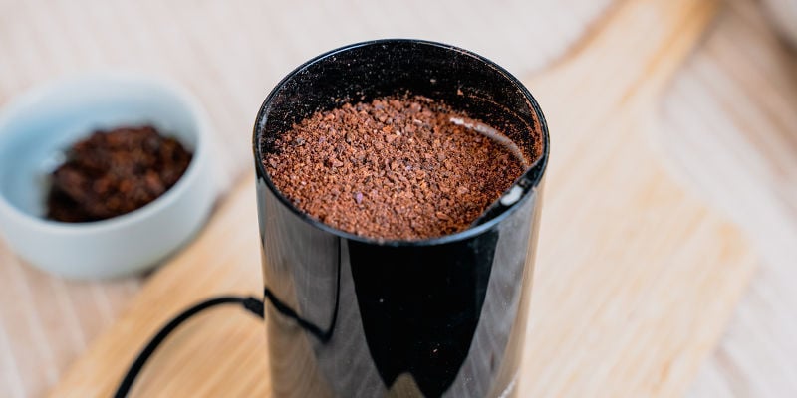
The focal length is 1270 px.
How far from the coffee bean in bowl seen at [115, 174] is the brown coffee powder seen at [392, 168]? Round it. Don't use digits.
Seventeen centimetres
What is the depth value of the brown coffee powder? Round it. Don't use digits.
Thirty-three centimetres
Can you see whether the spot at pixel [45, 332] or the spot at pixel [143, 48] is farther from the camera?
The spot at pixel [143, 48]
